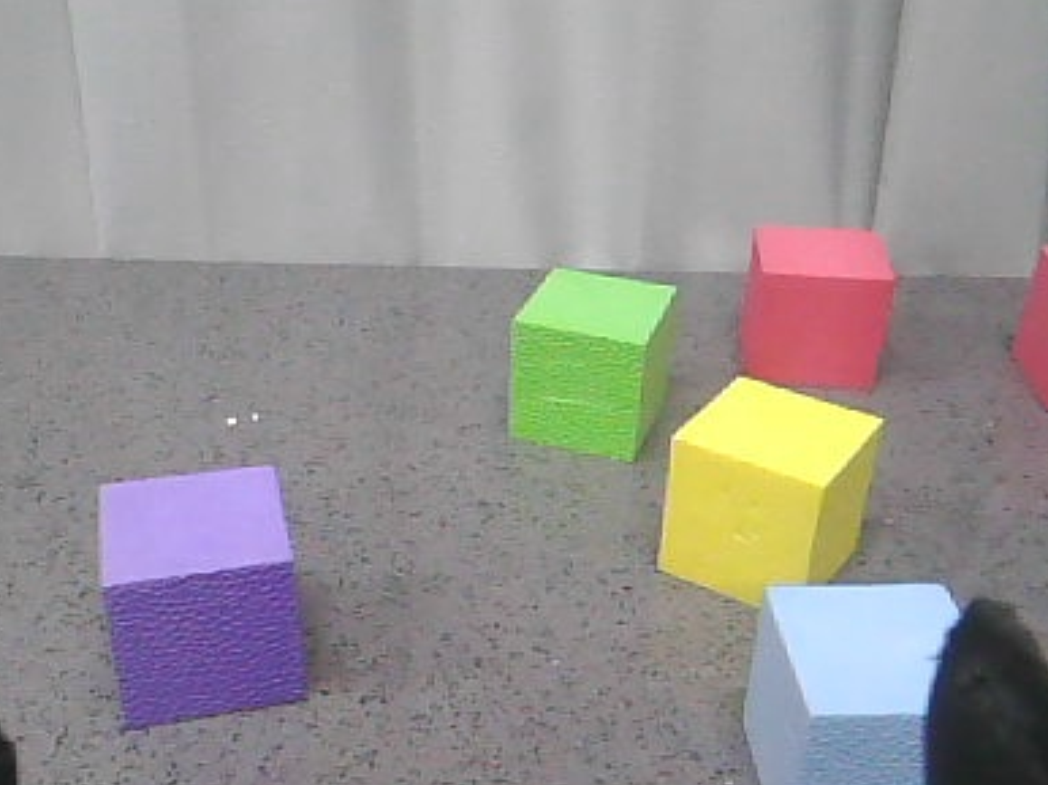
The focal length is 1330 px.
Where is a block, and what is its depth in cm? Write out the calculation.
Pixel: (196, 566)
Endpoints: (182, 477), (221, 713)
Size in the image = √((221 − 182)² + (713 − 477)²) = 239 px
True size ≈ 8.1 cm
Depth = focal length × true size / size in the image = 1330 × 8.1 / 239 = 45.1 cm
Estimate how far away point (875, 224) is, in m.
0.75
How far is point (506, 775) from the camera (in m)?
0.43
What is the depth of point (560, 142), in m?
0.73
